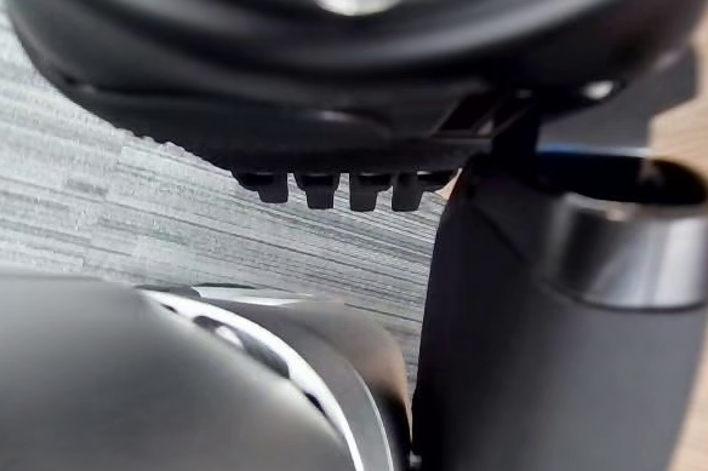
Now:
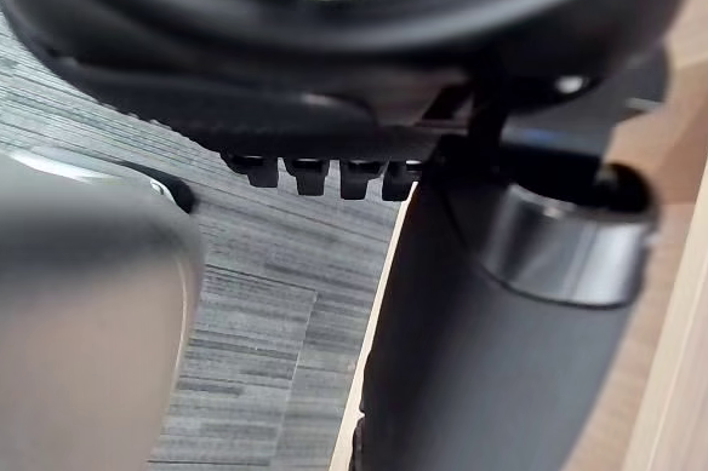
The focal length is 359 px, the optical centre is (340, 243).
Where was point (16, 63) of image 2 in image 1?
[105, 190]
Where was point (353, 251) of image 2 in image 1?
hidden
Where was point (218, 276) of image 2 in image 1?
hidden
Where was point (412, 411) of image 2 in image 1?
on the gripper
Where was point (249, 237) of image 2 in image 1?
hidden
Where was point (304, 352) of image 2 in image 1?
out of view
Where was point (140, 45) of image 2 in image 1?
on the gripper
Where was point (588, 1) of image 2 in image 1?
on the gripper
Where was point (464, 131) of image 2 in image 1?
on the gripper
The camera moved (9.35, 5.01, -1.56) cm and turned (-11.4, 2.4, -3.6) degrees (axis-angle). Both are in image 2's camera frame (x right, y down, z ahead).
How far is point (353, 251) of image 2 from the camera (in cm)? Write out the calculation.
Same point in image 1: hidden, so can't triangulate
Depth by eye ≈ 65.4 cm
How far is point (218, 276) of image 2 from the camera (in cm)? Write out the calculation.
Same point in image 1: hidden, so can't triangulate
Depth by eye ≈ 57.4 cm
